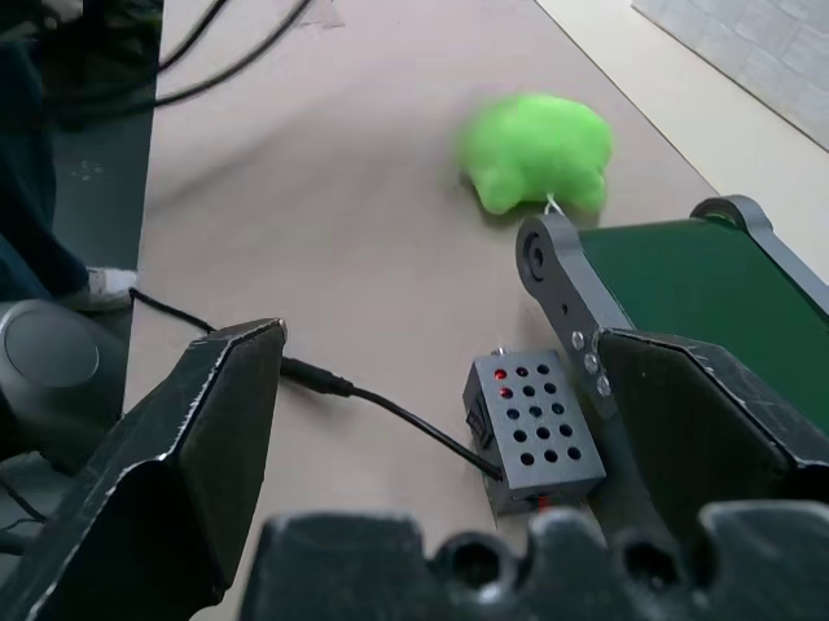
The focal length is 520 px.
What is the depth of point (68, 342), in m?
0.34
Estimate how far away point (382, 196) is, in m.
0.32
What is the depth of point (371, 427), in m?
0.22
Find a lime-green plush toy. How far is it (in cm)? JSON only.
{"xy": [531, 148], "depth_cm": 28.6}
